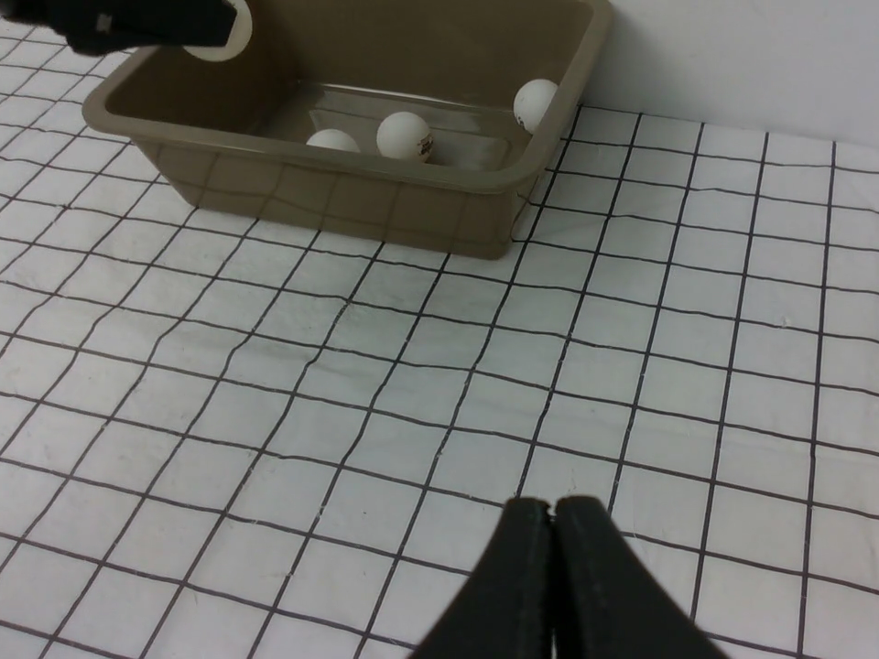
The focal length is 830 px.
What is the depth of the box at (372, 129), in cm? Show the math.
Real size: about 29.9 cm
Edges: (93, 129), (567, 129)
Size in the image = 567 - 93 = 474 px
Distance from the camera = focal length * real size / size in the image = 830 * 29.9 / 474 = 52.4 cm
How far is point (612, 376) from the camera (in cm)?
47.7
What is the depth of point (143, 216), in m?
0.597
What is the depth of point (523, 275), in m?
0.536
